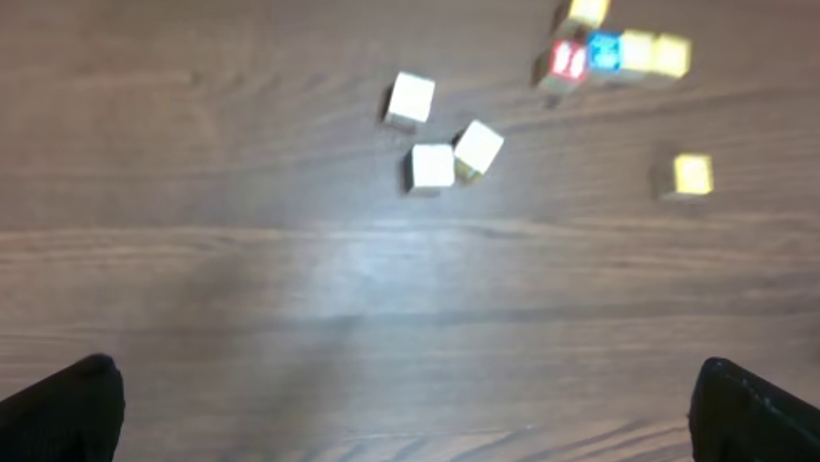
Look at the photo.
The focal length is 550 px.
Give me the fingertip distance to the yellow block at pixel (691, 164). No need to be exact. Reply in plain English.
Approximately 432 mm.
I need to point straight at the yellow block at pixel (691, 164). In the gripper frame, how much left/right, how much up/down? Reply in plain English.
In gripper coordinates, pointing the fingers straight at the yellow block at pixel (691, 164) calls for a shift of 242 mm right and 103 mm down.
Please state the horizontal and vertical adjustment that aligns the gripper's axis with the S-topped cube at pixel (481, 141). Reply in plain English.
The sideways and vertical offset from the gripper's axis to the S-topped cube at pixel (481, 141) is 63 mm right and 76 mm down.
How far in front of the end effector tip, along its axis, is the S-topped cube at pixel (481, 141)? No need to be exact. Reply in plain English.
The S-topped cube at pixel (481, 141) is 324 mm ahead.
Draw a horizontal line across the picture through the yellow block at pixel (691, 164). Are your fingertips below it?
Yes.
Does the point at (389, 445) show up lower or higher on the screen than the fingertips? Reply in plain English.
The point at (389, 445) is lower in the picture.
